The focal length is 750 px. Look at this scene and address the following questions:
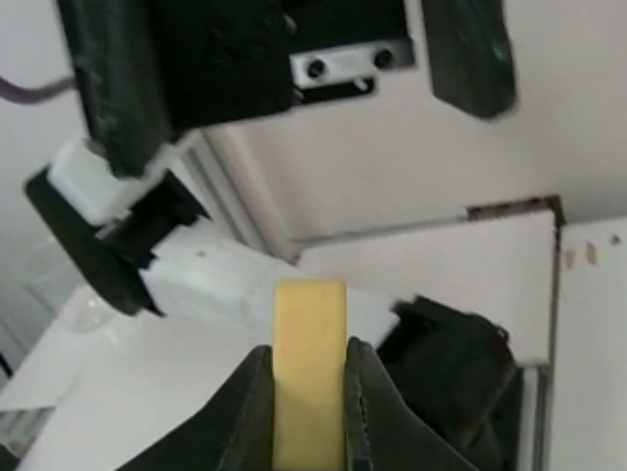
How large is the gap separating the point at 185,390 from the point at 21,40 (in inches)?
16.39

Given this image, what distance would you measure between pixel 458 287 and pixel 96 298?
437mm

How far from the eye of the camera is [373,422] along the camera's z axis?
3.88 inches

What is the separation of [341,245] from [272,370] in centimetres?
67.6

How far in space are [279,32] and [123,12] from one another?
64mm

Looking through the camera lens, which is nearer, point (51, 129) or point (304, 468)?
point (304, 468)

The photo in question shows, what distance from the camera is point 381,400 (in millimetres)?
108

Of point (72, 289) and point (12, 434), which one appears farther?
point (72, 289)

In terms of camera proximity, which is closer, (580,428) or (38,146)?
(580,428)

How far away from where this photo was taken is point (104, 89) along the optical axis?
146 mm

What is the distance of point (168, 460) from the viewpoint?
87 millimetres

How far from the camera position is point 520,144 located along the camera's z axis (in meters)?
0.687

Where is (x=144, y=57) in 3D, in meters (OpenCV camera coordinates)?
(-0.036, -0.038, 0.164)

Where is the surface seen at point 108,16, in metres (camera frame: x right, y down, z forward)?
(-0.042, -0.045, 0.156)

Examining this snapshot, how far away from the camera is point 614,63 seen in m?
0.614

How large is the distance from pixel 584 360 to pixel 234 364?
0.323 m

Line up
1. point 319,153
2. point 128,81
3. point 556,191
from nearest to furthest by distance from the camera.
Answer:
point 128,81
point 556,191
point 319,153

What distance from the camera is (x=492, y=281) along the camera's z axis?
0.654m

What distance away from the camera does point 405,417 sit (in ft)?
0.330

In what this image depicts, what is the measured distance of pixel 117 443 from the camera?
2.250 feet

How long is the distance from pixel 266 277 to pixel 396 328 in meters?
0.106

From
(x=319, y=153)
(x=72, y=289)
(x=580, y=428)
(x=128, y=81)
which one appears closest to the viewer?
(x=128, y=81)

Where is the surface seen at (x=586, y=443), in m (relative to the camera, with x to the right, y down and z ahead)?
(0.184, 0.140, 0.488)
